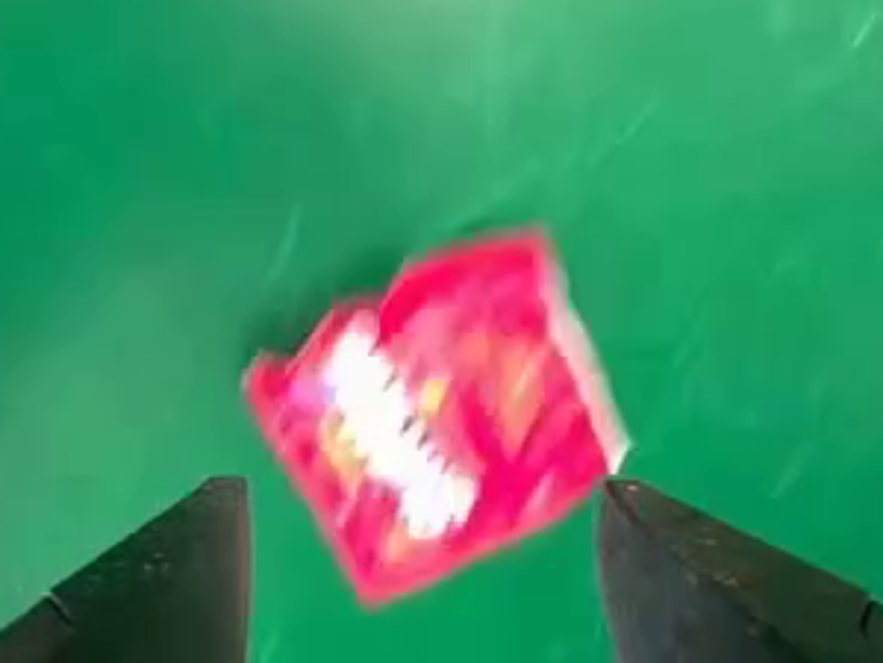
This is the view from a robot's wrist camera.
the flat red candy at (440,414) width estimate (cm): 7.7
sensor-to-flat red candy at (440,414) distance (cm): 21.7
